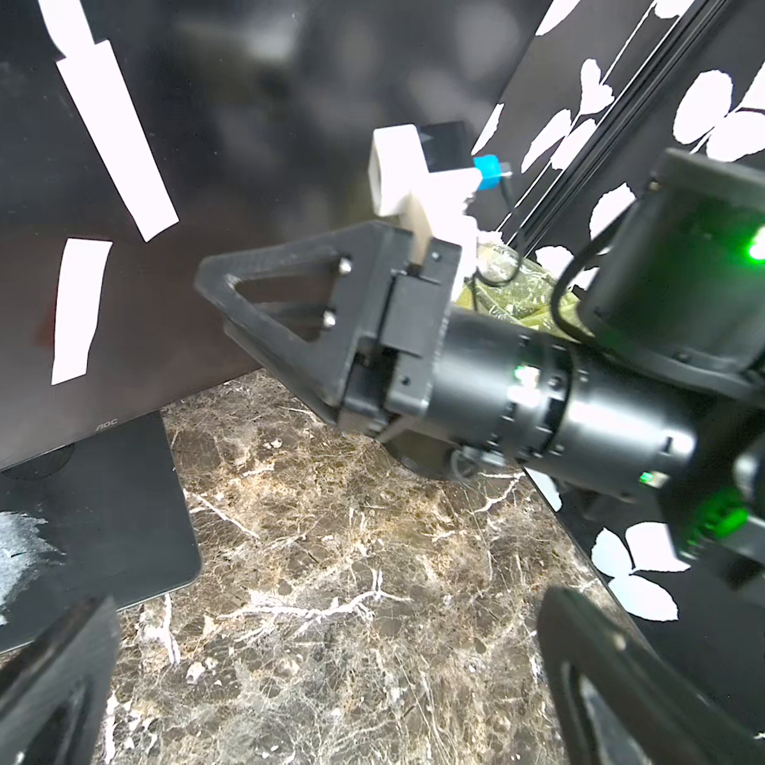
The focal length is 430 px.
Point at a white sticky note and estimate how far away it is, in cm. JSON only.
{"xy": [89, 70], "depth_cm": 15.3}
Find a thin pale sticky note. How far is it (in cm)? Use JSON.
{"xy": [85, 256], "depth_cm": 19.9}
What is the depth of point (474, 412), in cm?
16.3
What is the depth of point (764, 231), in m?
0.120
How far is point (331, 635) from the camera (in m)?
0.442
